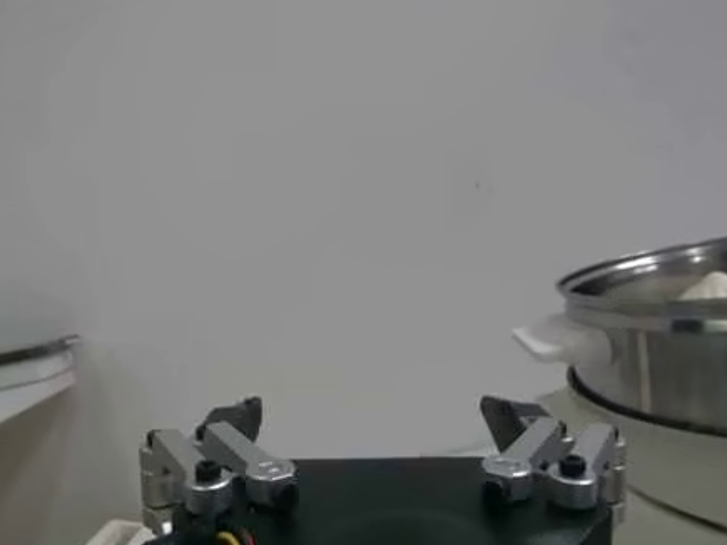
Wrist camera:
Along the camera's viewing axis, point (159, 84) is 0.654m out.
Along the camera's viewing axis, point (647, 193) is 0.703m out.
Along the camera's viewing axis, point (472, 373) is 0.705m out.
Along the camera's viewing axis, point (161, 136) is 0.658m out.
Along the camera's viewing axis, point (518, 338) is 0.389m out.
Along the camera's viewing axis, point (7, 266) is 0.657m out.
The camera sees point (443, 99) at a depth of 0.677m.
